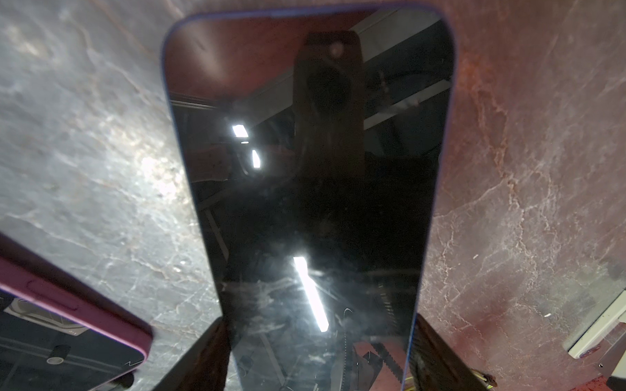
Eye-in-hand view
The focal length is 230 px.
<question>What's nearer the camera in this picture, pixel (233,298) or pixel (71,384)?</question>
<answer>pixel (233,298)</answer>
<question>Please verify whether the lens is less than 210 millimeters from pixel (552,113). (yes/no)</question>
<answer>yes</answer>
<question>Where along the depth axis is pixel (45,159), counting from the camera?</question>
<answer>68 millimeters</answer>
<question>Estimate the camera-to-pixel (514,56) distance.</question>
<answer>81 millimeters</answer>
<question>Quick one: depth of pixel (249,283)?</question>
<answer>83 millimeters</answer>
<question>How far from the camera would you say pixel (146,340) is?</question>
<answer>112 millimeters</answer>
